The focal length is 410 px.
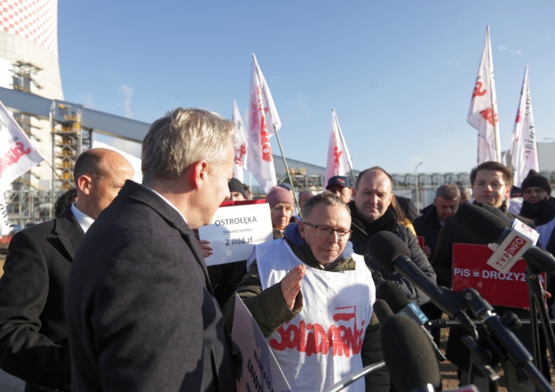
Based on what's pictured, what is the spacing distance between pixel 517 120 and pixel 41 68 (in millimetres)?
41854

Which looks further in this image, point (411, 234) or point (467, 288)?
point (411, 234)

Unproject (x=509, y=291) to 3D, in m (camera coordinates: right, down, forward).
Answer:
(1.65, 0.68, 2.93)

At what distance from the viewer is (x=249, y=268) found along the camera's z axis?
7.79ft

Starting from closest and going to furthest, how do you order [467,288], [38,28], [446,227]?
[467,288]
[446,227]
[38,28]

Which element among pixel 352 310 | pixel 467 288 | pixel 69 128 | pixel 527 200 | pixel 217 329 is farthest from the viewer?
pixel 69 128

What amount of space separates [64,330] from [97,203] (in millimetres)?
666

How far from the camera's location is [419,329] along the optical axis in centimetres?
93

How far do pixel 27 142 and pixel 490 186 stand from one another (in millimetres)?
5699

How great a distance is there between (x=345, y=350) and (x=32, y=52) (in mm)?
46330

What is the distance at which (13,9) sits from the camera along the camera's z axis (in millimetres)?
37156

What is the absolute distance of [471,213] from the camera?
1.56 meters

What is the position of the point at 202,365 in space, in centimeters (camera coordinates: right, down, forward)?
(-21, 48, 117)

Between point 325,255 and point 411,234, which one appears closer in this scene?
point 325,255

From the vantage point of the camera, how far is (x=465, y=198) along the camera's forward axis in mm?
7285

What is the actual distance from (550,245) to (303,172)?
36388 millimetres

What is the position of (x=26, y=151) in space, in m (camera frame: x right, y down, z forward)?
(-3.45, -0.61, 5.66)

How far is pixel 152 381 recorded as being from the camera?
0.99 metres

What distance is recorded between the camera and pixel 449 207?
525 cm

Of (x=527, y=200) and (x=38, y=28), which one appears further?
(x=38, y=28)

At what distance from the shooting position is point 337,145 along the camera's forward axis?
385 inches

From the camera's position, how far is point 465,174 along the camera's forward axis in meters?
42.1

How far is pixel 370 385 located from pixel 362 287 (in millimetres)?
509
